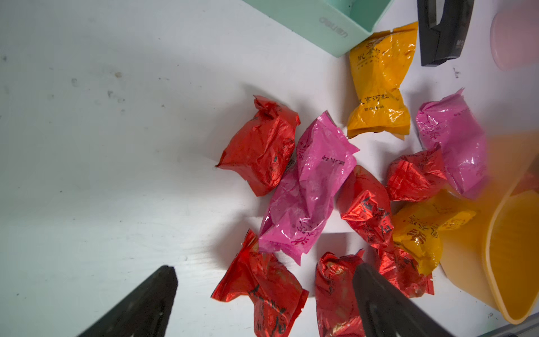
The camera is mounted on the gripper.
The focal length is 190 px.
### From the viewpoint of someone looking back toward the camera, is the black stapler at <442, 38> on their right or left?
left

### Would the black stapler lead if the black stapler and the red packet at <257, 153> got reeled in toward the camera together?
no

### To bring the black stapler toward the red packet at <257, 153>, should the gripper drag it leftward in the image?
yes

